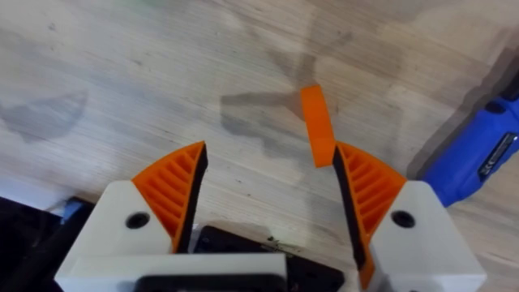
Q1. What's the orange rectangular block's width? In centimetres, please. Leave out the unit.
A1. 1.9

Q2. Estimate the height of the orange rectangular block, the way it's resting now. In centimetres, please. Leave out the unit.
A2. 8.9

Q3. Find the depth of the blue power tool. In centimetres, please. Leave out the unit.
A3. 27.0

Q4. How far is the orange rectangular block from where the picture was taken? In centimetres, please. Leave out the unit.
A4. 24.8

